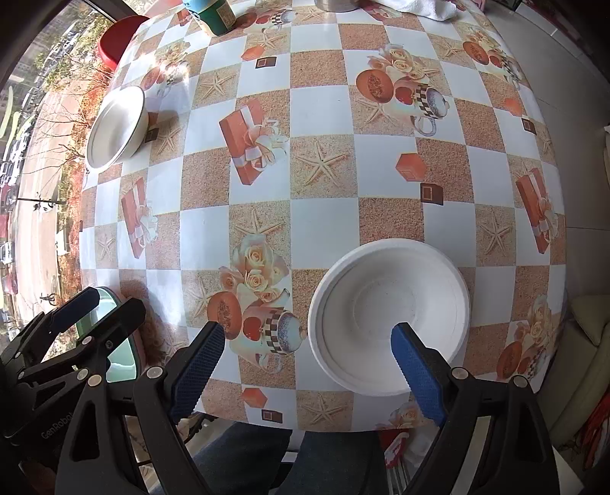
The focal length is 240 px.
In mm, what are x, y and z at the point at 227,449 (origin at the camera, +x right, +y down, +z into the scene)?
(-128, 303, 272)

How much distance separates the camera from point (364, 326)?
0.207 m

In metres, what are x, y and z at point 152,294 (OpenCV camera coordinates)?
(-0.190, 0.041, 0.243)

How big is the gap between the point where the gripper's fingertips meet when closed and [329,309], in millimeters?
55

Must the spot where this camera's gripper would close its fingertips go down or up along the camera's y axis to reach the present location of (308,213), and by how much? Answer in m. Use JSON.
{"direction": "up", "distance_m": 0.080}

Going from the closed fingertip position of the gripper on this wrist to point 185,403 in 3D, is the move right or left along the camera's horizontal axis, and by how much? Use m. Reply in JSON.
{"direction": "left", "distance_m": 0.045}

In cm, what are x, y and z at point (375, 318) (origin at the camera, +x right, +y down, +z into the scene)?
(6.2, 5.3, 20.5)

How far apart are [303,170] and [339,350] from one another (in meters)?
0.165

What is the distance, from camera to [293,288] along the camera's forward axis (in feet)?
0.721

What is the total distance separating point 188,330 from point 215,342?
0.560 feet

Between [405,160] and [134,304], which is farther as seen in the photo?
[405,160]

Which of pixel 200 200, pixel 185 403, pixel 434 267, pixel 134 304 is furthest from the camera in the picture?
pixel 200 200

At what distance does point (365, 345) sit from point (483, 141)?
256 mm

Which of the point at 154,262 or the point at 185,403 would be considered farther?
the point at 154,262

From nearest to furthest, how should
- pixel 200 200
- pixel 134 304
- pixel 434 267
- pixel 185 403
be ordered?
pixel 185 403
pixel 134 304
pixel 434 267
pixel 200 200

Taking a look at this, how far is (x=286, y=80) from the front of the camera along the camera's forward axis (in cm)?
20.6

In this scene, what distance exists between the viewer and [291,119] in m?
0.209

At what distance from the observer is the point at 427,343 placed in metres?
0.181

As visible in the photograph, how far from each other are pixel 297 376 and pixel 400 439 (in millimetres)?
691

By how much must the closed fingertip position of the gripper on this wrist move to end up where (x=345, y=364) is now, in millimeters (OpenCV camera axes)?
(31, 51, 54)

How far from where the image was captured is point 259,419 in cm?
23.4

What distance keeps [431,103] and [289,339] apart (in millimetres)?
294

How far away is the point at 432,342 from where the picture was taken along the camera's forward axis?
6.89 inches

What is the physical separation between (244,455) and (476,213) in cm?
45.3

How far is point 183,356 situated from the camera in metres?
0.080

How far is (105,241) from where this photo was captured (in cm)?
24.9
